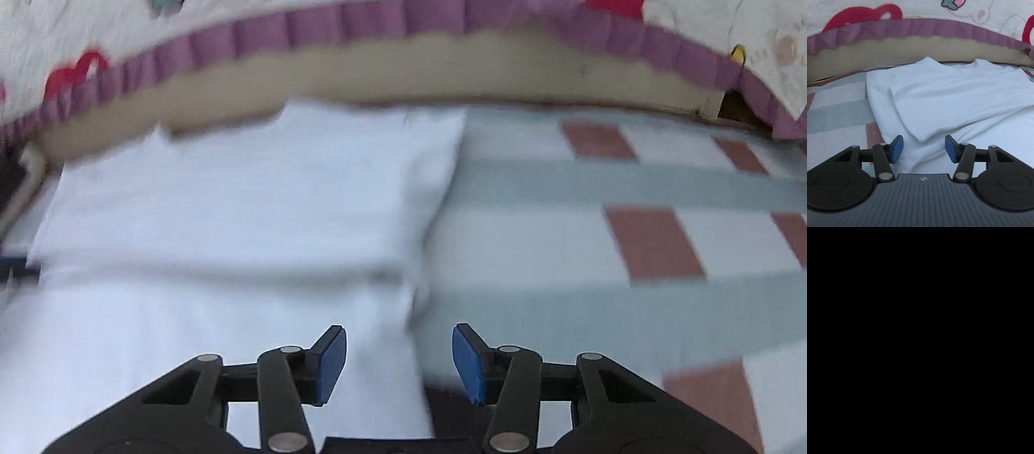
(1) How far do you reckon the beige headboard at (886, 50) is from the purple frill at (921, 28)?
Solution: 10.4 centimetres
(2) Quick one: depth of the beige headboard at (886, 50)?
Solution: 28.9 centimetres
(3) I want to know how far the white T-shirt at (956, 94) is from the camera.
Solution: 24.6 centimetres
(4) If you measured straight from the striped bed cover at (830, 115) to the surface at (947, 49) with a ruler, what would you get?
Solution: 33.7 centimetres
